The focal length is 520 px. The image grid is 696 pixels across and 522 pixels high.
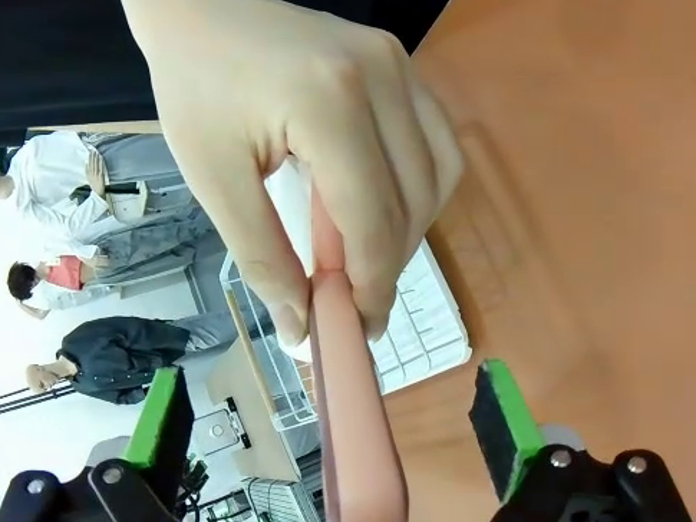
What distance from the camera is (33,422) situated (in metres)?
2.74

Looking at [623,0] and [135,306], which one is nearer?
[623,0]

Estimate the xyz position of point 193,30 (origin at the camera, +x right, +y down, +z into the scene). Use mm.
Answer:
(-61, -90, 185)

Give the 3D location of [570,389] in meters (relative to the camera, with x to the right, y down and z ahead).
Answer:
(0.220, 0.128, 0.475)

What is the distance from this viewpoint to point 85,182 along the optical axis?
1.98 m

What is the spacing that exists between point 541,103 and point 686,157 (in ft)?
0.48

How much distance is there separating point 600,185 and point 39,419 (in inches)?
131.85

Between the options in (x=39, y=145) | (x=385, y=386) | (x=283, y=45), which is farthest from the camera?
(x=39, y=145)

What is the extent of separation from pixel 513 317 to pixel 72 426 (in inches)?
122.37

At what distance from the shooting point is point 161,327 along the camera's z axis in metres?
2.76

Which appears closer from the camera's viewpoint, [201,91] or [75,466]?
[201,91]

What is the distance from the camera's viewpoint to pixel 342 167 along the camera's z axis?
0.18 meters

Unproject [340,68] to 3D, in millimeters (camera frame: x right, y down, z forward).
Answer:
(-2, -68, 176)

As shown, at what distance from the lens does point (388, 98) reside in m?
0.19

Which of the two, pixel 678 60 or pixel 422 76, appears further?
pixel 422 76

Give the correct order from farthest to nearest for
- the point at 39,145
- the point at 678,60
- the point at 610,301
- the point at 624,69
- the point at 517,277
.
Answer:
the point at 39,145 > the point at 517,277 > the point at 610,301 > the point at 624,69 > the point at 678,60

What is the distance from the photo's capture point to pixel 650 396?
392 millimetres

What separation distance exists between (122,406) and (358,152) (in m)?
3.26

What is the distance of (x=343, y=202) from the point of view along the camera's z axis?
184 millimetres

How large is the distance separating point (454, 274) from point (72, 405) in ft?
9.99

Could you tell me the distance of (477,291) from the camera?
1.856ft

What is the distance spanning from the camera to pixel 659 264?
365 mm

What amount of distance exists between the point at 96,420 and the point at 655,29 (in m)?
3.33
